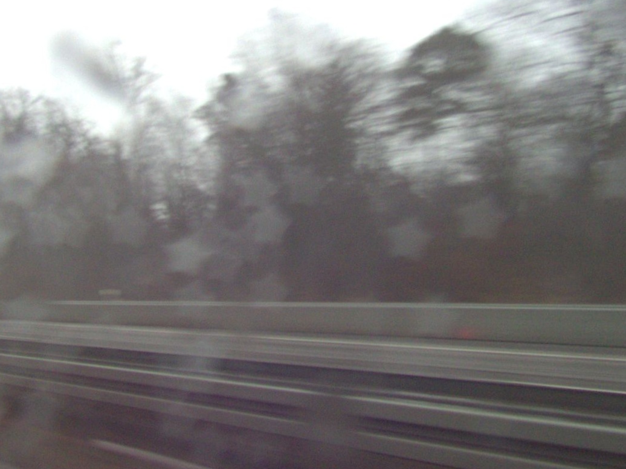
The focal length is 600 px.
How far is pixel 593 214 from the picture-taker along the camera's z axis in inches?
1241

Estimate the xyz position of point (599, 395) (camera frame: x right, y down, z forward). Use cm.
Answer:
(159, 89, 359)

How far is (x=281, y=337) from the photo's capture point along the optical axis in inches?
159

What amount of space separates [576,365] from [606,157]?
3053 centimetres

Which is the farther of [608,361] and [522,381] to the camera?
[522,381]

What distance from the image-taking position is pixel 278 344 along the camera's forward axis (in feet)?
13.2

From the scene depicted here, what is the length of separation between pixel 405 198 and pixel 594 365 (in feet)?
118

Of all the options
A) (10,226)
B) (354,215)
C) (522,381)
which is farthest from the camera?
(10,226)

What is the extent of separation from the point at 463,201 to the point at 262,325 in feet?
107

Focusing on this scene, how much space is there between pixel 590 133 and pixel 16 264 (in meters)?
50.9

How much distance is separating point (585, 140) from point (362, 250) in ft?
99.5

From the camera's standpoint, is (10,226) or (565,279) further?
(10,226)

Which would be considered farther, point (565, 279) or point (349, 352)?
point (349, 352)

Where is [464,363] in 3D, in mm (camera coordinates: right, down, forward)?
(853, 718, 3558)

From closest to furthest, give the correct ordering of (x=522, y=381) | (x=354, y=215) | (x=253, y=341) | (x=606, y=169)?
(x=522, y=381), (x=253, y=341), (x=606, y=169), (x=354, y=215)

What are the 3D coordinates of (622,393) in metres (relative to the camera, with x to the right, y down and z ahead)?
(1.68, 0.86, 3.54)

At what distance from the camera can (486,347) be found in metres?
3.38

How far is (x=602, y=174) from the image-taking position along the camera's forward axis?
30.9m

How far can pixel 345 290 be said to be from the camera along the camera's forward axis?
385 cm

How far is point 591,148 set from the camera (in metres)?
31.3

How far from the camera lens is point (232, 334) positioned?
429cm

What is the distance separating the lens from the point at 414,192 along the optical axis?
1563 inches

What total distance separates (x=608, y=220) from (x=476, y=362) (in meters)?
30.7
